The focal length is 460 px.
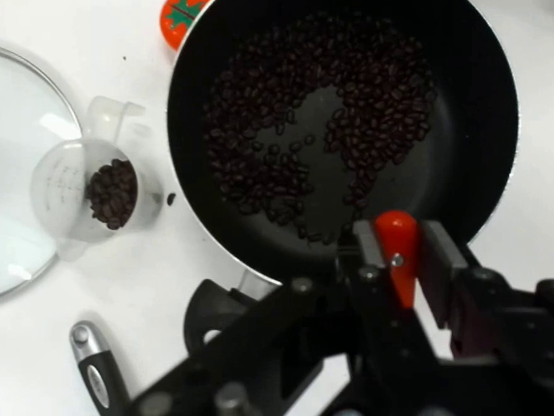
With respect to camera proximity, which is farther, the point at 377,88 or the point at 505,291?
the point at 377,88

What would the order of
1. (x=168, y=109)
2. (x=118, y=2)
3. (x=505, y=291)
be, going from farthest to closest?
(x=118, y=2) > (x=168, y=109) > (x=505, y=291)

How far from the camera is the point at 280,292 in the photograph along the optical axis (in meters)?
0.117

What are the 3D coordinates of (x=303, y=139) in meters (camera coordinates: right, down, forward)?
(0.025, -0.063, 0.422)

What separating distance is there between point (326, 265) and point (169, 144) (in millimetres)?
178

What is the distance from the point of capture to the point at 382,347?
0.091 meters

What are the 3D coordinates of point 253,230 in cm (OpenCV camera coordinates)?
(-2.1, 2.0, 41.6)

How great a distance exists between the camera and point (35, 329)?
1.466 feet

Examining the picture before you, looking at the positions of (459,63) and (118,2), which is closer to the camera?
(459,63)

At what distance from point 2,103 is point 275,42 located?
0.259 meters

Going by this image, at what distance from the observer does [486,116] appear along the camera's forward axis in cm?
35.9

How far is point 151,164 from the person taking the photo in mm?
442

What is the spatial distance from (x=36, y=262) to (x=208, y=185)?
18.4 centimetres

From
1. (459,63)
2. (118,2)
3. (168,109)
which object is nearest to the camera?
(168,109)

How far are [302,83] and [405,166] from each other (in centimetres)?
12.2

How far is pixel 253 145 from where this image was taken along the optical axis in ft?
1.367

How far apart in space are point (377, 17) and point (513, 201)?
0.688ft

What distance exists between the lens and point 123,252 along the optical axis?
0.443 meters

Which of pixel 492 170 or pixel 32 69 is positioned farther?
pixel 32 69

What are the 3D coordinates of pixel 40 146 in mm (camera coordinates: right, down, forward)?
(-218, -57, 442)

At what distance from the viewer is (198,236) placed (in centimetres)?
43.8

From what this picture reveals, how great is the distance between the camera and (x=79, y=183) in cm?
42.3

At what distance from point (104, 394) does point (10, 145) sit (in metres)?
0.243
